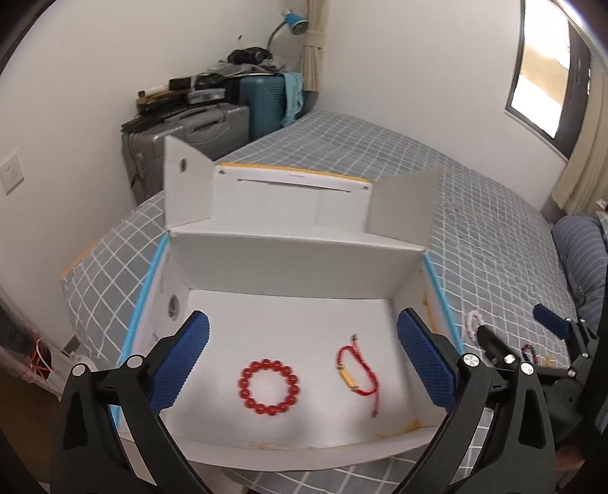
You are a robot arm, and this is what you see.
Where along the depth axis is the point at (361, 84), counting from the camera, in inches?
Depth: 37.4 in.
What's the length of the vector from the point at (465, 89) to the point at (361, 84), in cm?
About 54.1 cm, straight-line.
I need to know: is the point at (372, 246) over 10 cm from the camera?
yes
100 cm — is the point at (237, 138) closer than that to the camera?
yes
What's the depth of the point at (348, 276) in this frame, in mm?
It's about 317 mm away.
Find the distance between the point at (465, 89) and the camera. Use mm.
About 705 mm from the camera.
